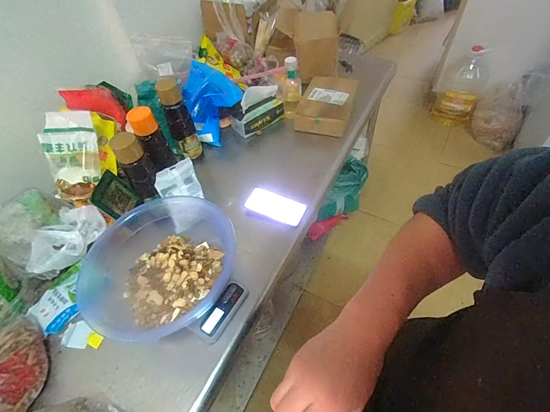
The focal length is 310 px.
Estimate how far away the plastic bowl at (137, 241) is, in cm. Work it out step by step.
Edge pixels: (79, 271), (232, 270)
Physical size ≈ 33.3 cm
Size in the image = √((232 - 79)² + (271 - 270)²) = 153 px
Depth = focal length × physical size / size in the image = 310 × 33.3 / 153 = 67.5 cm
